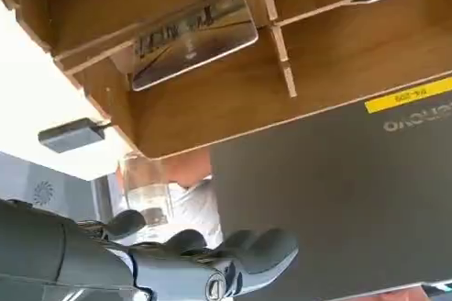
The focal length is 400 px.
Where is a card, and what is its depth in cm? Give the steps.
Pixel: (193, 39)
Edges: (133, 62), (249, 12)
Span in pixels = √((249 − 133)² + (62 − 12)²) = 126 px
Physical span ≈ 5.5 cm
Depth = focal length × physical span / span in pixels = 400 × 5.5 / 126 = 17.5 cm
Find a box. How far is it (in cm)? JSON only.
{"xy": [349, 72], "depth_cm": 22.4}
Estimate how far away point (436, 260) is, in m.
0.261
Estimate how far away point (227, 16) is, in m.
0.169
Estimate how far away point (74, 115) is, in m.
0.484
